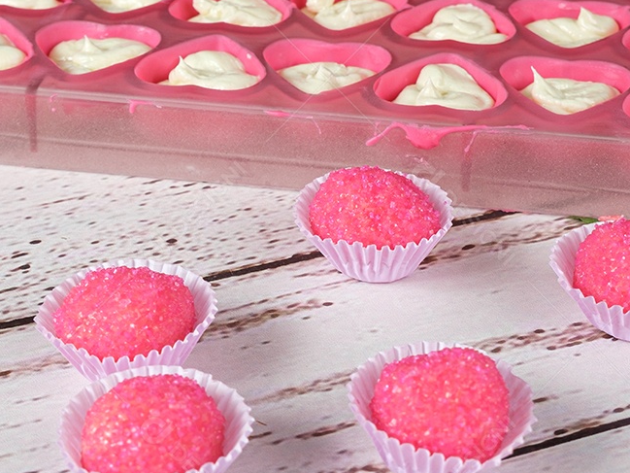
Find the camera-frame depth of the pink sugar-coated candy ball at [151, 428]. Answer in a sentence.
The camera is 0.391 metres from the pink sugar-coated candy ball at [151, 428].
